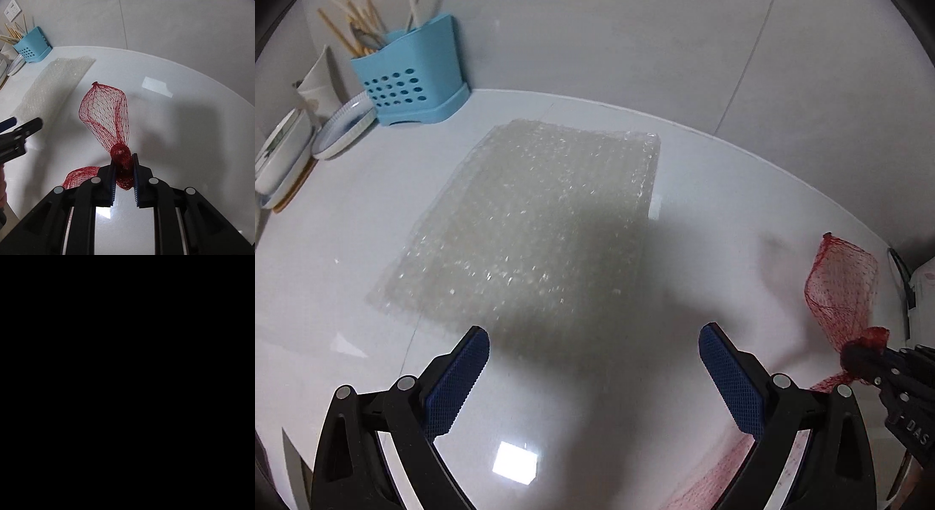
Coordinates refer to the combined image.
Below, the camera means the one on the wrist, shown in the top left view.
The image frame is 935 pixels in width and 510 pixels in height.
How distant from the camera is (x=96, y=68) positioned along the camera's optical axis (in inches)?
9.76

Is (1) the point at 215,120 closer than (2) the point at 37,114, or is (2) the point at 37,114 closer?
(1) the point at 215,120

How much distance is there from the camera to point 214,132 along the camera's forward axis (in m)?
0.176

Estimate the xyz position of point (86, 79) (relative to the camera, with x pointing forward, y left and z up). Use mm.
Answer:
(240, 89, 106)

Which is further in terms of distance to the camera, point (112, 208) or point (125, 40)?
point (125, 40)

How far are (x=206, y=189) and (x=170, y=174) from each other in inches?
2.88

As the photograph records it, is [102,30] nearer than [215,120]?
No

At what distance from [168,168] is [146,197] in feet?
0.395

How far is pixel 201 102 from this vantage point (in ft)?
0.640

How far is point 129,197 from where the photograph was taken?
0.162 m

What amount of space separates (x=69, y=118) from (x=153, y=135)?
0.521ft

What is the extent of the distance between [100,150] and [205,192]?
0.193 metres

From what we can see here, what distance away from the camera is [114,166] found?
9.8cm

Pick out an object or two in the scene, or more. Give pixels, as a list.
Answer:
- red net [105, 110]

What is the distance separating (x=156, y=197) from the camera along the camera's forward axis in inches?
2.45

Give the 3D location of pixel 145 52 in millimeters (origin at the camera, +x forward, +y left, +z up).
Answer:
(240, -44, 175)

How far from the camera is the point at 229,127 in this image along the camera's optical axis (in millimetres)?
174

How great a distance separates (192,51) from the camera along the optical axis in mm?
178
